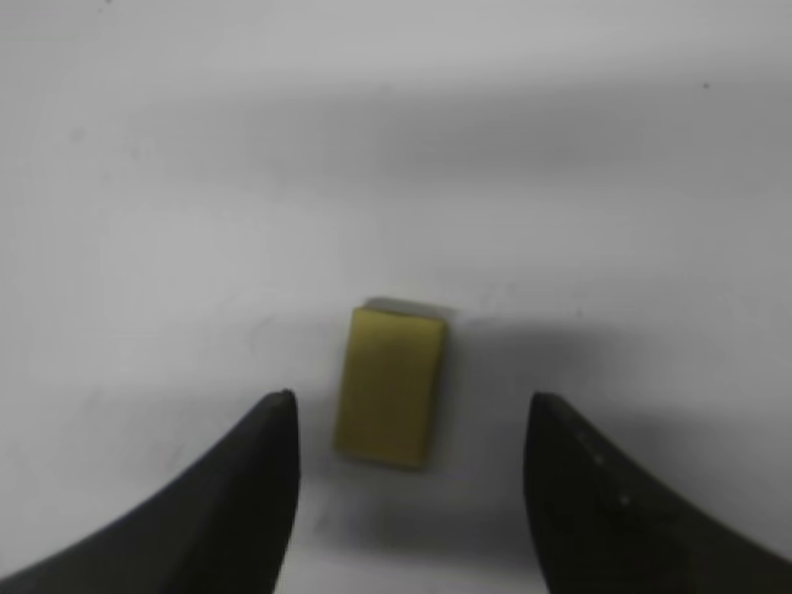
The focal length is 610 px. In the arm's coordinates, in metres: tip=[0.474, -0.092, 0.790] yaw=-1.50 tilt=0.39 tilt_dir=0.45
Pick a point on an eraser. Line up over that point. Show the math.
Eraser: at (390, 386)
Going straight down, the gripper lands at: (415, 420)
Offset right in the image ≈ -0.005 m
Offset up in the image ≈ 0.007 m
Image right, in the arm's axes = (cos(yaw), sin(yaw)) = (cos(-1.50), sin(-1.50)) = (0.071, -0.997)
Image up, in the arm's axes = (-sin(yaw), cos(yaw)) = (0.997, 0.071)
Move = offset right × image right + offset up × image up = -0.005 × (0.071, -0.997) + 0.007 × (0.997, 0.071) = (0.007, 0.005) m
Target = tip + move = (0.474, -0.092) + (0.007, 0.005) = (0.481, -0.087) m
Length of the move = √(0.007² + 0.005²) = 0.009 m
Lined up already (within 0.02 m)? 0.009 < 0.02, so yes
